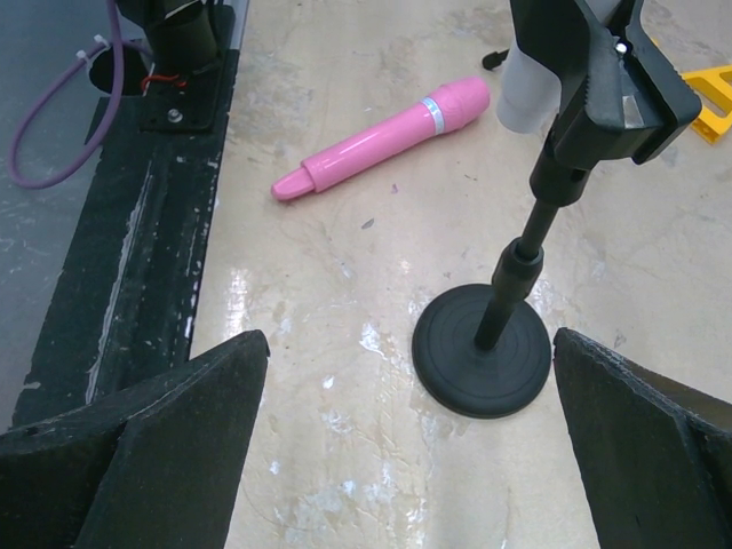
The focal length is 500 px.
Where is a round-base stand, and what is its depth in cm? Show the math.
Pixel: (486, 383)
Opposite edges: (417, 322), (543, 382)
Size in the image = √((543 - 417)² + (382 - 322)²) = 140 px
True size ≈ 10.7 cm
Depth = focal length · true size / size in the image = 500 · 10.7 / 140 = 38.2 cm
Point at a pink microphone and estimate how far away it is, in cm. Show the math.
Pixel: (455, 102)
Opposite edges: (273, 196), (488, 88)
Size in the image = √((488 - 273)² + (196 - 88)²) = 241 px
True size ≈ 23.6 cm
Depth = focal length · true size / size in the image = 500 · 23.6 / 241 = 49.0 cm
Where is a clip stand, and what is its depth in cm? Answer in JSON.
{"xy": [630, 105], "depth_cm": 15.4}
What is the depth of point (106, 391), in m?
0.363
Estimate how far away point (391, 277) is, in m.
0.429
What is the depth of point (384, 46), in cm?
57.6
